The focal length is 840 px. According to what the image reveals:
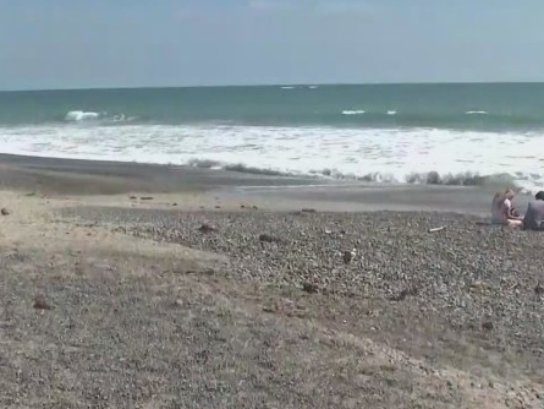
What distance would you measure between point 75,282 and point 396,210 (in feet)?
28.7

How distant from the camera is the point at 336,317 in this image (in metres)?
7.55

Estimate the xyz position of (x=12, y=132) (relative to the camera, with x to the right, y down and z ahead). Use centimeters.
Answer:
(-1333, -373, 4479)

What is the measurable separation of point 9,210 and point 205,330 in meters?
8.17

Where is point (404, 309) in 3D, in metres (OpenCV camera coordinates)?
(1.25, 0.99, 7.95)

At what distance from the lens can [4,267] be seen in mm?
8748

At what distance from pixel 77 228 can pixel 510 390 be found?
7546mm

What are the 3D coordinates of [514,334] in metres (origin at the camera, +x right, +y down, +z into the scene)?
(2.10, 1.13, 7.21)

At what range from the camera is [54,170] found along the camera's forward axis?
25050mm

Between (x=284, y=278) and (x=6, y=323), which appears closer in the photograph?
(x=6, y=323)

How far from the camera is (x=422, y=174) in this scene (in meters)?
22.0

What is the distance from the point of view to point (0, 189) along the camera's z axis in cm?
2013

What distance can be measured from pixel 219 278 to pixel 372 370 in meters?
3.14

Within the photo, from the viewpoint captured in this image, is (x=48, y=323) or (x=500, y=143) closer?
(x=48, y=323)

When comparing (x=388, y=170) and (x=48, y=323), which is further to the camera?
(x=388, y=170)

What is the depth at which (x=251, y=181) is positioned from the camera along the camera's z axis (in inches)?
857

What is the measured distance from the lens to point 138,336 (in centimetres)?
669

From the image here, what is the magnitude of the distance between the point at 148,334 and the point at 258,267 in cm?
286

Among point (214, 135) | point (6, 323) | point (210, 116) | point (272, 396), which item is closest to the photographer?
point (272, 396)

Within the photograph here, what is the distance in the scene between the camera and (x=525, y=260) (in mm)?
10087

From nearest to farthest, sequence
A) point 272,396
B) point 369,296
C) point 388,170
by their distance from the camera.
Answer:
point 272,396
point 369,296
point 388,170

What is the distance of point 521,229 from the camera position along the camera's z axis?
12.4 meters

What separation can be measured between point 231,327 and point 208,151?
2393 cm
